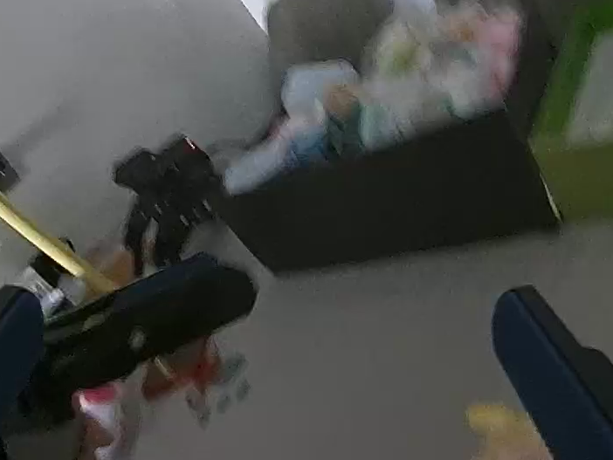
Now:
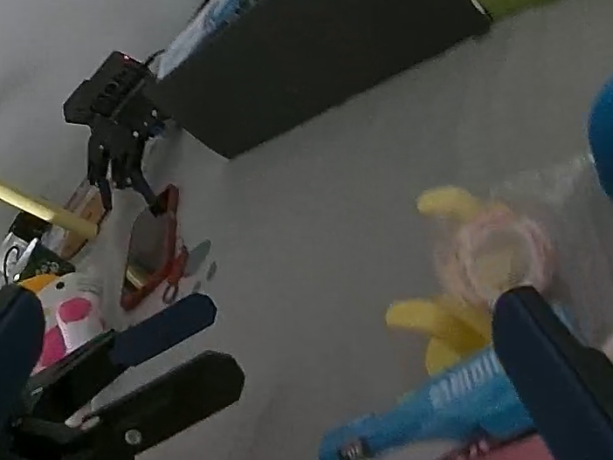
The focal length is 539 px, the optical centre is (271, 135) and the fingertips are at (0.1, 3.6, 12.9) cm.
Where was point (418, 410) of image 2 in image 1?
out of view
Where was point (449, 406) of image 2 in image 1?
out of view
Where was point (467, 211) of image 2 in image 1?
[509, 434]
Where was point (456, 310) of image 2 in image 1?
out of view
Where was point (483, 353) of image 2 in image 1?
out of view
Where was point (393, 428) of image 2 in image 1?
out of view
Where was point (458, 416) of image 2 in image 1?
out of view
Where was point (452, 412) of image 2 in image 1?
out of view
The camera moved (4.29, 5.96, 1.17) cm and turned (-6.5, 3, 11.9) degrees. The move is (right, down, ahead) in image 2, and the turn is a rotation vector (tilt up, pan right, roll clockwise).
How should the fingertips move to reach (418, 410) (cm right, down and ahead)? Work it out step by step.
Same point in image 1: out of view, so can't triangulate
Depth by eye ≈ 16.7 cm
Right of the camera ≈ 5.1 cm
Down from the camera ≈ 9.7 cm
From the fingertips = (right, down, depth) - fingertips = (5.1, 9.7, 16.7) - (0.1, 3.6, 12.9) = (5.0, 6.1, 3.8) cm
Between the fingers? no
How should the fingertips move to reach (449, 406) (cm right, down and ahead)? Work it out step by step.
Same point in image 1: out of view, so can't triangulate
Depth by eye ≈ 15.9 cm
Right of the camera ≈ 6.0 cm
Down from the camera ≈ 9.2 cm
From the fingertips = (right, down, depth) - fingertips = (6.0, 9.2, 15.9) - (0.1, 3.6, 12.9) = (5.9, 5.6, 3.0) cm
Between the fingers? no
